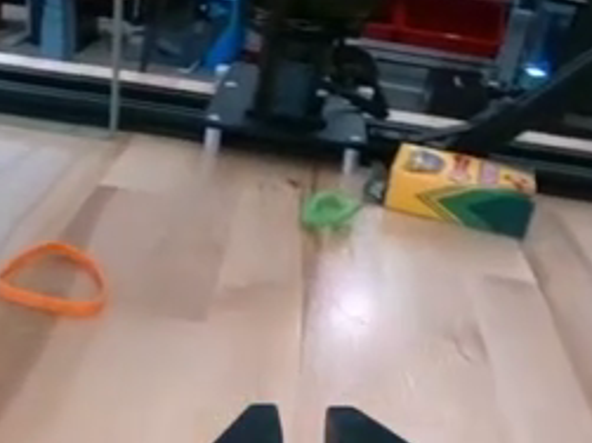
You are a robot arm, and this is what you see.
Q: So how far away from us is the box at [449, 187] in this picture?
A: Approximately 20.1 inches.
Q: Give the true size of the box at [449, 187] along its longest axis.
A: Approximately 3.8 inches.
